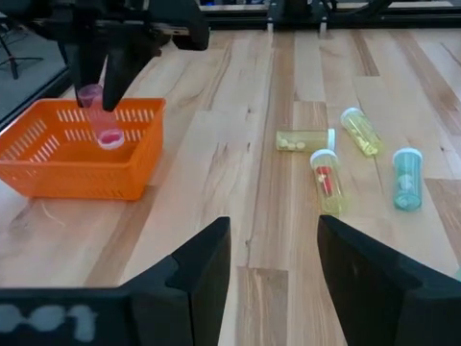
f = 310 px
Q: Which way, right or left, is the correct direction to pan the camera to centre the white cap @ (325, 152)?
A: Right.
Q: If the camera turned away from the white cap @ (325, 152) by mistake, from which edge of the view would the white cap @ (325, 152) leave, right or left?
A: Right.
